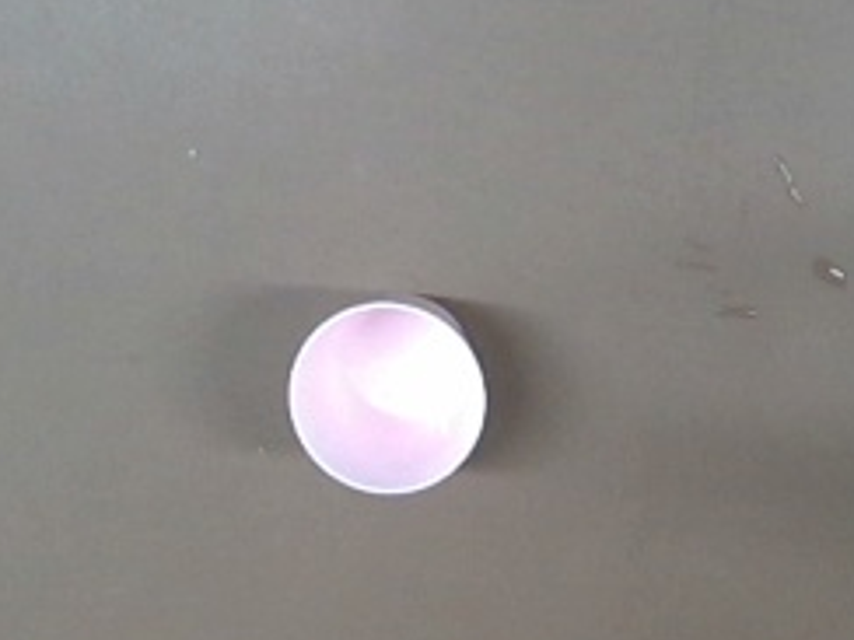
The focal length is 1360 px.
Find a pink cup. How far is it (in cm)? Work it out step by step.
Location: (386, 396)
Endpoints: (288, 396), (484, 396)
Size in the image = 484 - 288 = 196 px
Real size ≈ 8.2 cm
Depth = focal length · real size / size in the image = 1360 · 8.2 / 196 = 56.9 cm
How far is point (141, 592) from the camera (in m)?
0.64
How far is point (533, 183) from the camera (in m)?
0.60
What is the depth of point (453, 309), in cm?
60.8
